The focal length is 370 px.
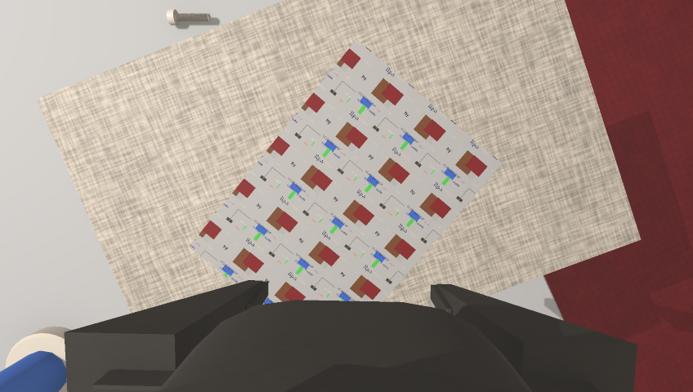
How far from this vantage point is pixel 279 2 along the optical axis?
40.1 centimetres

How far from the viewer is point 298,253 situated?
423 millimetres

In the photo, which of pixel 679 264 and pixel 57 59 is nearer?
pixel 57 59

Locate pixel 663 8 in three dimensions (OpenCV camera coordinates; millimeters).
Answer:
(1057, -622, 1244)

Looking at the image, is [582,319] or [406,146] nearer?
[406,146]

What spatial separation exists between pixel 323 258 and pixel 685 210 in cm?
149.0

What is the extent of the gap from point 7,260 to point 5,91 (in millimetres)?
189

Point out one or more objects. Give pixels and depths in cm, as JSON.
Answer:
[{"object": "bolt", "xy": [179, 17], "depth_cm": 39.3}]

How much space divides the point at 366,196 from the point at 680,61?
1.458 metres

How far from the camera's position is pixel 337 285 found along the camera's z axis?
1.398 ft

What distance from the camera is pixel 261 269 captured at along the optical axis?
425 millimetres

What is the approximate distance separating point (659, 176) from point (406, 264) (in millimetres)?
1343

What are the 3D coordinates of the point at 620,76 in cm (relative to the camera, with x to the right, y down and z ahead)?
(92.7, -40.5, 126.3)

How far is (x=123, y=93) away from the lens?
16.09 inches

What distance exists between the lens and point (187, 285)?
1.400 ft

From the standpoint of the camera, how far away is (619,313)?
1.331 m

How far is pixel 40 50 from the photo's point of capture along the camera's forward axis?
0.406 metres

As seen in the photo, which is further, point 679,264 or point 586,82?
point 679,264
